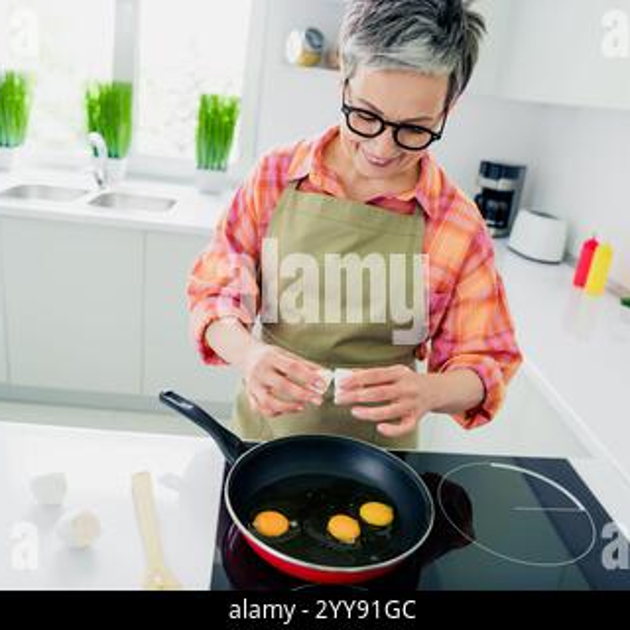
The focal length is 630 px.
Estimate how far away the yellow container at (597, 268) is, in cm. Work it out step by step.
Opposite edges: (607, 243), (593, 295)
Real size ≈ 18.0 cm
Apparent size = √((607 - 593)² + (295 - 243)²) = 54 px
Depth = focal length · real size / apparent size = 630 · 18.0 / 54 = 210.0 cm
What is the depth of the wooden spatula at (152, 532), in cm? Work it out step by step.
Opposite edges: (133, 473), (163, 590)
Real size ≈ 14.6 cm
Apparent size = √((163 - 133)² + (590 - 473)²) = 121 px
Depth = focal length · real size / apparent size = 630 · 14.6 / 121 = 76.0 cm
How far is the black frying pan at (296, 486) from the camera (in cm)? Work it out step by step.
Opposite edges: (169, 407), (419, 474)
Real size ≈ 35.8 cm
Apparent size = √((419 - 169)² + (474 - 407)²) = 259 px
Depth = focal length · real size / apparent size = 630 · 35.8 / 259 = 87.1 cm
